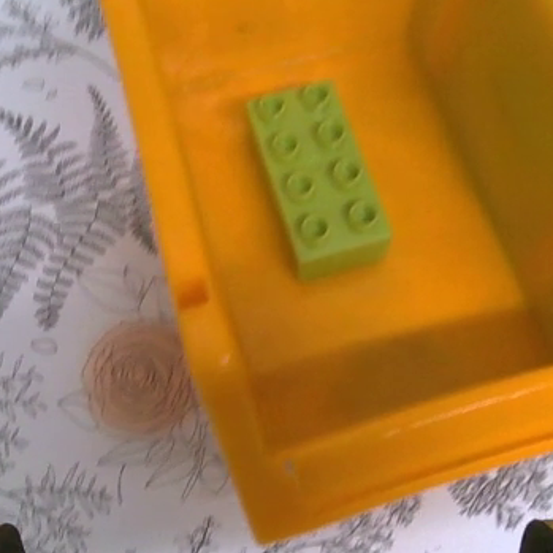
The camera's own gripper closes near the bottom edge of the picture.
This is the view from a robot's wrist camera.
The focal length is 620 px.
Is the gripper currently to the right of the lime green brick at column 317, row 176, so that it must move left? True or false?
false

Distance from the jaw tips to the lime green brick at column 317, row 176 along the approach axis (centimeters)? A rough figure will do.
For the fingertips to be even with the lime green brick at column 317, row 176, the arm must advance 14cm.

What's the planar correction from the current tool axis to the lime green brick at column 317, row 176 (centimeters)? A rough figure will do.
The sideways and vertical offset from the gripper's axis to the lime green brick at column 317, row 176 is 2cm right and 3cm up.

